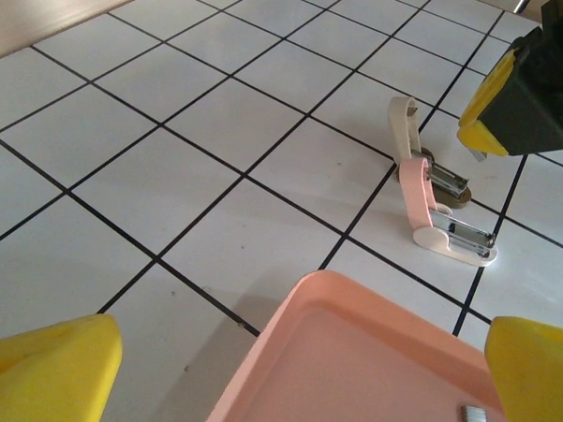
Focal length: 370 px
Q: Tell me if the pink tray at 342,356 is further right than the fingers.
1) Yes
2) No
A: 1
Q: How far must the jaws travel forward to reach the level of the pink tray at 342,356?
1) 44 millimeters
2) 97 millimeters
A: 2
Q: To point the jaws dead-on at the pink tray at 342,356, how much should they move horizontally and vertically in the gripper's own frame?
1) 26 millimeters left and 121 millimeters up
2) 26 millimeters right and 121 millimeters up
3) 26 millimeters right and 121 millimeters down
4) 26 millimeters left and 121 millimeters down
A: 3
